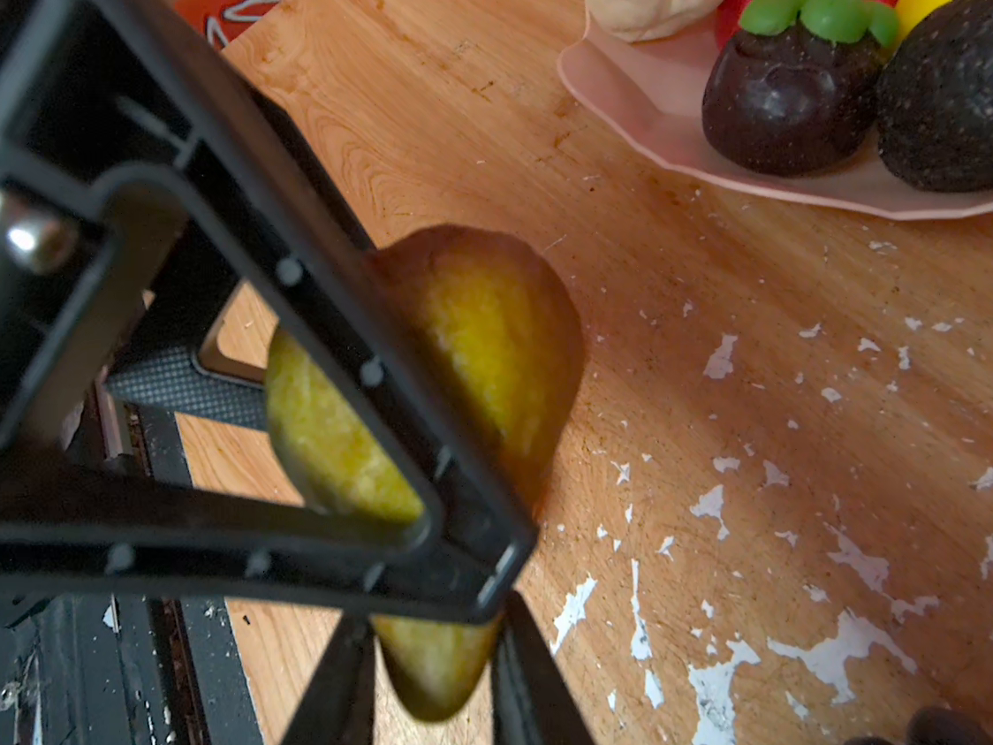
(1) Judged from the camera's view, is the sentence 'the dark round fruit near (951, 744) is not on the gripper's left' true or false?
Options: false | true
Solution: true
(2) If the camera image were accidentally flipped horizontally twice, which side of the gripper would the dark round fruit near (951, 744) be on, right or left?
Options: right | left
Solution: right
